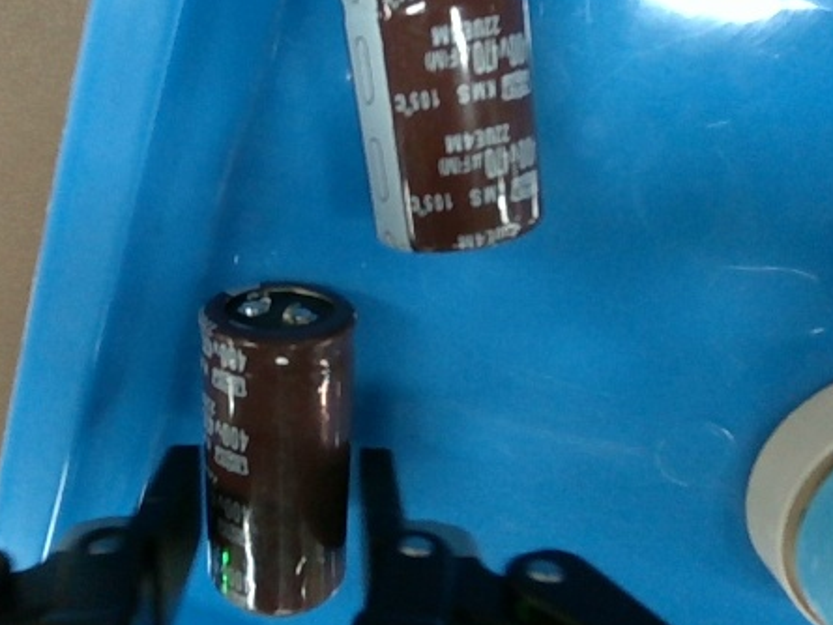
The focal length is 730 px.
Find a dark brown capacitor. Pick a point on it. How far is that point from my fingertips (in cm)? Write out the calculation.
Where the fingertips would meet: at (276, 514), depth ≈ 16.4 cm
Dark brown capacitor: at (276, 448), depth ≈ 13.1 cm
Forward = object depth - fingertip depth = 13.1 - 16.4 = -3.3 cm
Right of the fingertips ≈ 0.2 cm
Down from the fingertips ≈ -2.5 cm
Straight-line distance = sqrt(forward^2 + right^2 + down^2) = sqrt((-3.3)^2 + 0.2^2 + (-2.5)^2) = 4.1 cm
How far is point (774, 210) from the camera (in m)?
0.139
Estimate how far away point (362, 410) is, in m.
0.161
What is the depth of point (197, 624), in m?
0.185
